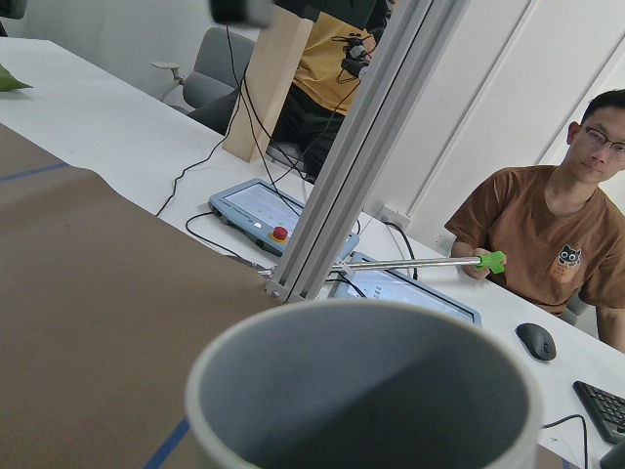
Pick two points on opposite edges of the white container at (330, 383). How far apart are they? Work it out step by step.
Physical size ≈ 8.9 cm
Edge pixels: (187, 383), (535, 383)
Size in pixels = 535 − 187 = 348 px
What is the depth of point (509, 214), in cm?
141.3
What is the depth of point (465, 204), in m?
1.510
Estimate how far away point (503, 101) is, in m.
2.180
